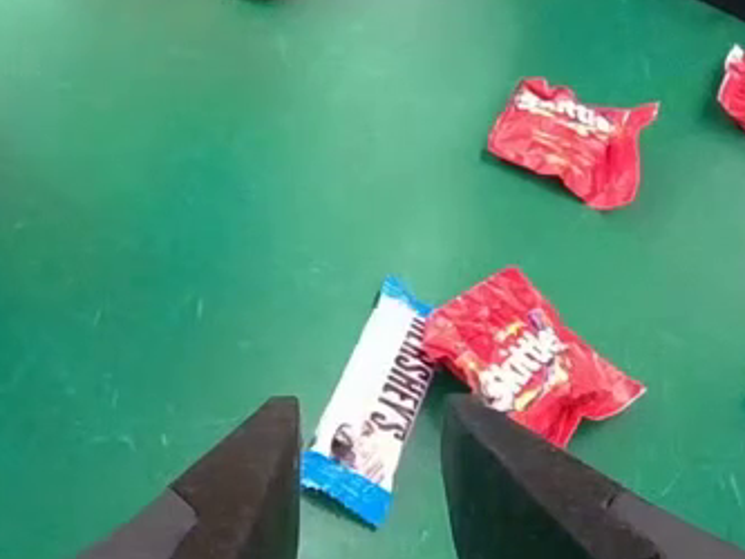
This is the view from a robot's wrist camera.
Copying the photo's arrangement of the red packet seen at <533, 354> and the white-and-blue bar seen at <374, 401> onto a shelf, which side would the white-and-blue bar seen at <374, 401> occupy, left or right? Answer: Left.
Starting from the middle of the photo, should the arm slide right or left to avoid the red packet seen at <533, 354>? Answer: Left.
